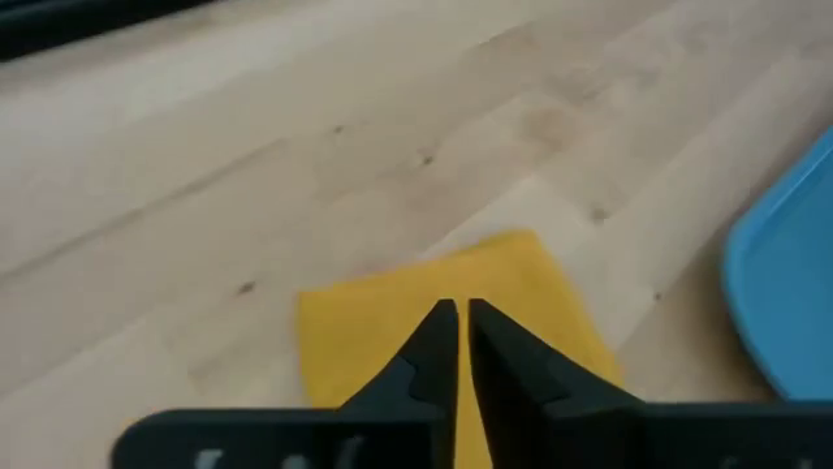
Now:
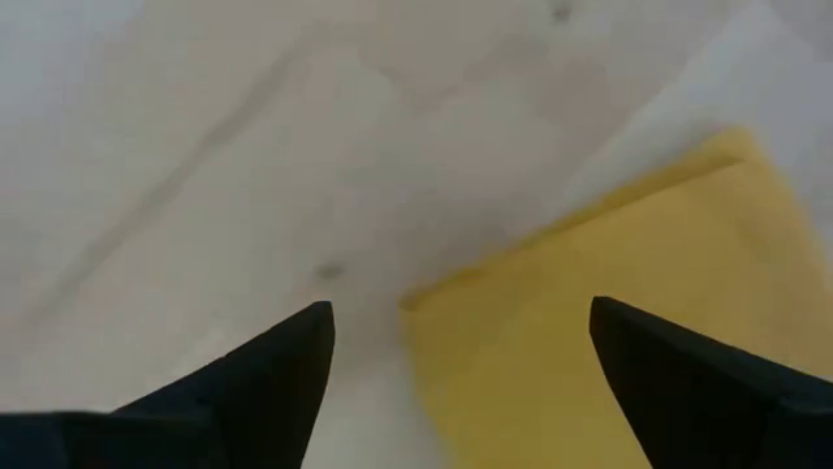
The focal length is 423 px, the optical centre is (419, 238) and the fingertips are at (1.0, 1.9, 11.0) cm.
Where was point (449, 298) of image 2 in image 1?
[330, 302]
